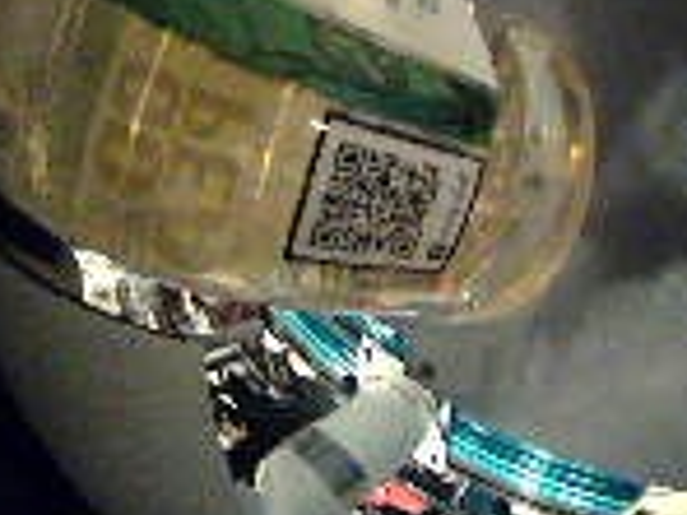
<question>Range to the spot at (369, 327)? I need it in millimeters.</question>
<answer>469 mm</answer>
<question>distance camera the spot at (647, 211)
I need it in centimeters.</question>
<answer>14.0 cm</answer>
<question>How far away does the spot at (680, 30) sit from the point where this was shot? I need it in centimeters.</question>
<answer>9.0 cm</answer>
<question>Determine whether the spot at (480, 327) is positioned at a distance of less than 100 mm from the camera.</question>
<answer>nope</answer>
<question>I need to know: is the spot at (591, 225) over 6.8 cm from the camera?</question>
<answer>yep</answer>
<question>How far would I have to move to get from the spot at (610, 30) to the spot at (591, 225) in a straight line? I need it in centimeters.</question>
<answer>11.7 cm</answer>
